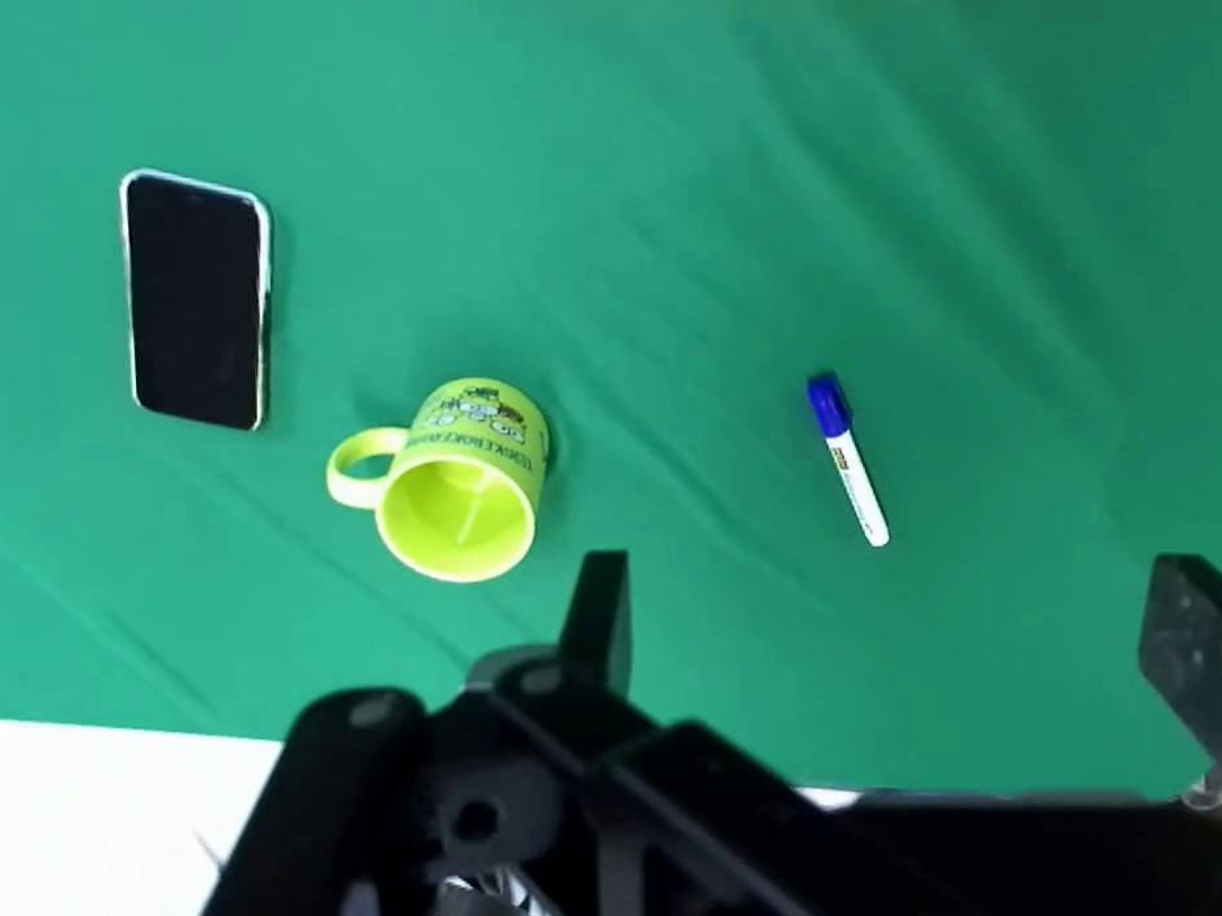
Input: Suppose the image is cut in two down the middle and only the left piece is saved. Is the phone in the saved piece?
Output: Yes
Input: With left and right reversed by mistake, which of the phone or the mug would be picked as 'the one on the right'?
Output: The phone
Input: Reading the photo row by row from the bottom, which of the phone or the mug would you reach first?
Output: The mug
